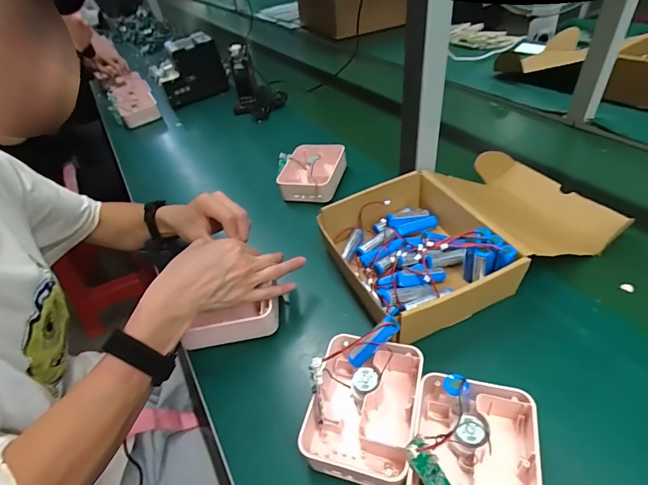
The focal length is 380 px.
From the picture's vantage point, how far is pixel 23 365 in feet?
1.417

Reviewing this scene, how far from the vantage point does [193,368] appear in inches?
18.68

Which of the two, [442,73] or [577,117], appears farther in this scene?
[577,117]

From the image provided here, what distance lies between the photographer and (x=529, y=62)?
93.5 cm

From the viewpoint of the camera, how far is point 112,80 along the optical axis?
3.905 feet

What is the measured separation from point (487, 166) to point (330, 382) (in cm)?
45.1

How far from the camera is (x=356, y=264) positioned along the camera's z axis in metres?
0.548

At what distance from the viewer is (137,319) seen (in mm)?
376

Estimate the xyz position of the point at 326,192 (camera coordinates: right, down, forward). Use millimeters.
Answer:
(5, -85, 648)

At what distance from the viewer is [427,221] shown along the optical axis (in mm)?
562

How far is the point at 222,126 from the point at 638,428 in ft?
3.316

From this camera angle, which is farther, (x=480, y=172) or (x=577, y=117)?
(x=577, y=117)

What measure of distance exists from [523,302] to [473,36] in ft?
3.581

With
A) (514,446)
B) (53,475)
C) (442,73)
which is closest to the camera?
(53,475)

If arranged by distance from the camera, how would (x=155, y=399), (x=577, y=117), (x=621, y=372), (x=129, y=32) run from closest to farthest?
(x=621, y=372) < (x=155, y=399) < (x=577, y=117) < (x=129, y=32)

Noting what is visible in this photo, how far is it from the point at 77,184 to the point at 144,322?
0.972 m

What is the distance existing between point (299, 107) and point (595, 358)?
88.3 cm

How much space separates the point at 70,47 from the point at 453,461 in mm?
661

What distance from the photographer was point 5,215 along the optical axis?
454 millimetres

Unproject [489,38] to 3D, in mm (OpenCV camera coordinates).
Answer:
(521, -644, 1193)

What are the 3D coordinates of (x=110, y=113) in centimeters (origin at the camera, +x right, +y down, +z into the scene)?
(-60.2, -36.4, 106.8)

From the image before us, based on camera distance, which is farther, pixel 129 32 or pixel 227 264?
pixel 129 32

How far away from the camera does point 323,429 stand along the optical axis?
382 millimetres
